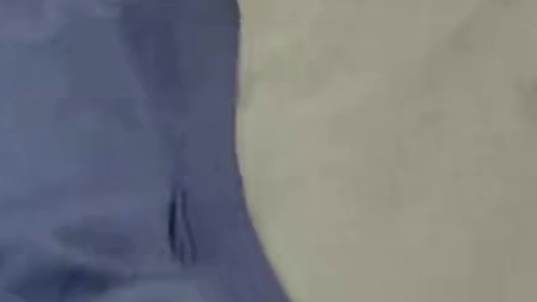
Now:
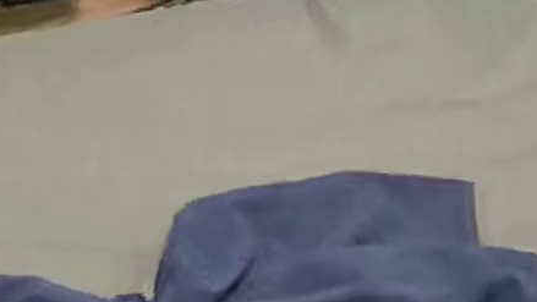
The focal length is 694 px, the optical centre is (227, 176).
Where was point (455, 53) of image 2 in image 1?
out of view
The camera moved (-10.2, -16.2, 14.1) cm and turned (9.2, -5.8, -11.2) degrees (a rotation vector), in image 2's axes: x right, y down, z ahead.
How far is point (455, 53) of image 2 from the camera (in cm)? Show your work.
Match in image 1: out of view, so can't triangulate
Estimated depth ≈ 58.7 cm
